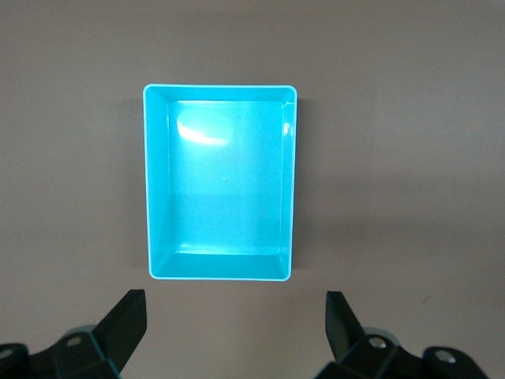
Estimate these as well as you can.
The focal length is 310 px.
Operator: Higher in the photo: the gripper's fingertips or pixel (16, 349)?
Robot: In the photo, the gripper's fingertips appear higher than pixel (16, 349).
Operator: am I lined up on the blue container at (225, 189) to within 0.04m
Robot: nope
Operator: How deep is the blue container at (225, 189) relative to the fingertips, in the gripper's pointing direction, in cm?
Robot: 43.8cm or so.
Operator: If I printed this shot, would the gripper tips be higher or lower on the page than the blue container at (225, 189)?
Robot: In the shot, the gripper tips appear lower than the blue container at (225, 189).
